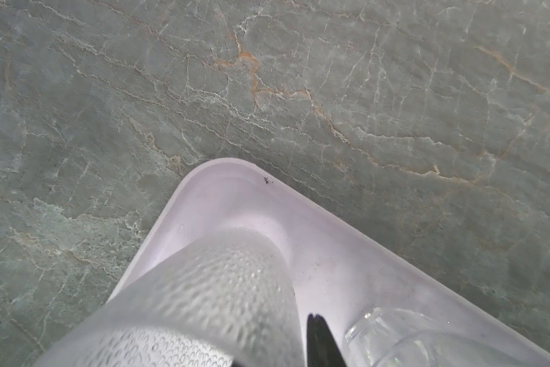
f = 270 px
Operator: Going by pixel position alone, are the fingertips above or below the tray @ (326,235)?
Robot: Below
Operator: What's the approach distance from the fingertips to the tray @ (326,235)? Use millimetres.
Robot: 76mm
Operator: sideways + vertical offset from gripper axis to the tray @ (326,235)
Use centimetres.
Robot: Right 2.8cm, then down 2.4cm
